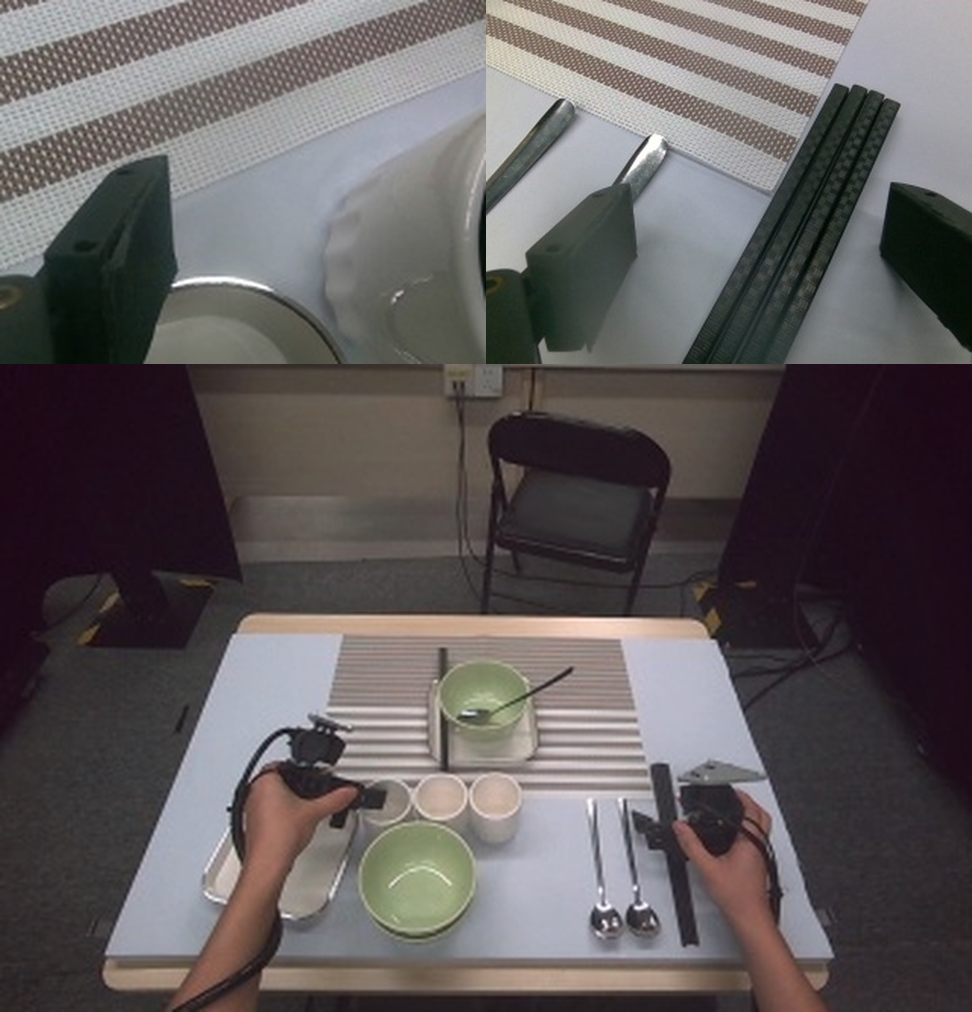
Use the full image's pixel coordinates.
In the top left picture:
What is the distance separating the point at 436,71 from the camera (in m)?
0.154

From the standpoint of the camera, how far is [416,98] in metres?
0.151

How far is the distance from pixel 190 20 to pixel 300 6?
0.105ft

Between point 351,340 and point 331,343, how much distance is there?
26 millimetres

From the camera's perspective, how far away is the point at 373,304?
0.352 ft

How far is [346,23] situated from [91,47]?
0.071m

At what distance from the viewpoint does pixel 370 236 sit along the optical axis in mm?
90

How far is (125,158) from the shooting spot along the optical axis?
0.436ft

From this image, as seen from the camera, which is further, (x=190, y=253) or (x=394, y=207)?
(x=190, y=253)

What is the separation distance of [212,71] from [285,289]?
6.0 cm

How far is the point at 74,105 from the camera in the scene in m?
0.133

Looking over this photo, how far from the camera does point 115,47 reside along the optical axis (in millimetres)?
137

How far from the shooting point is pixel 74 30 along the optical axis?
0.136 meters

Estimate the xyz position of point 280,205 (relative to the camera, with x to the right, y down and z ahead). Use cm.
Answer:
(1.0, 0.6, 13.8)

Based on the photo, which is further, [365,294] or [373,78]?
[373,78]

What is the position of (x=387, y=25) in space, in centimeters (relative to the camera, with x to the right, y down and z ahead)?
(4.3, -4.7, 15.3)

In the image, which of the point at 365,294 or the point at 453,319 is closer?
the point at 453,319
